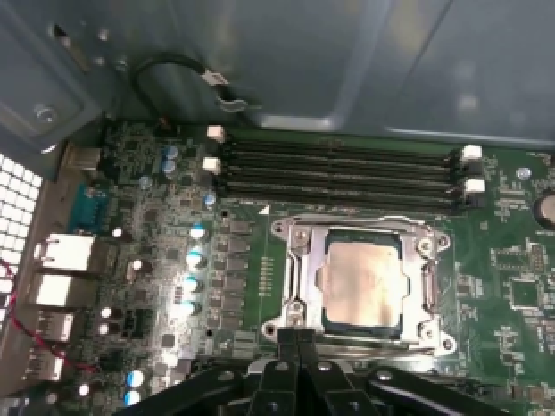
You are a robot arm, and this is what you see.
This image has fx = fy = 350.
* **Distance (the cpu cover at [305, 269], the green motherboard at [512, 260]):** 11.8 cm
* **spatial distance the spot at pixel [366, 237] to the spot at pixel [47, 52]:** 16.8 cm
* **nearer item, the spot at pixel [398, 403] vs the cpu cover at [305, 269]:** The spot at pixel [398, 403]
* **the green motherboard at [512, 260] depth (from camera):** 19.3 cm
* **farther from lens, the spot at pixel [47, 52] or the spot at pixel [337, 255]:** The spot at pixel [337, 255]
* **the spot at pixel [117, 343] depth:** 17.9 cm
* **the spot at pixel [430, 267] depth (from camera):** 18.6 cm
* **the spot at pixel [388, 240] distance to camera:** 19.2 cm
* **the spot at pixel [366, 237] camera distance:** 19.2 cm
